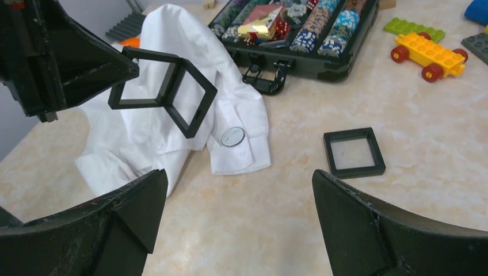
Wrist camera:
In the pointing direction, the distance still to close between the jaws and the brooch is 0.20m.
With respect to the fingers, the brooch is located on the left.
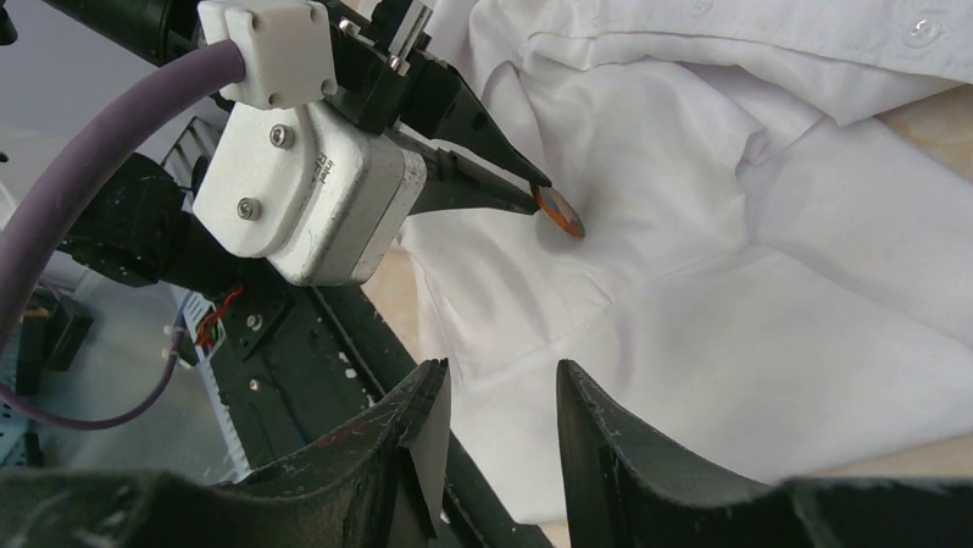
In the pointing direction, the distance still to close between the jaws and the shirt at column 728, row 317 is 0.07m.
With respect to the fingers, the brooch at column 560, row 210 is located on the right.
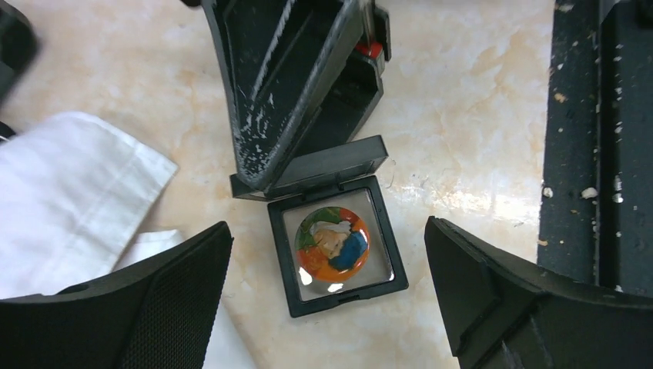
In the pointing direction, the distance still to close between the jaws and the shirt at column 69, row 192 is 0.04m.
With respect to the fingers, the shirt at column 69, row 192 is located on the left.
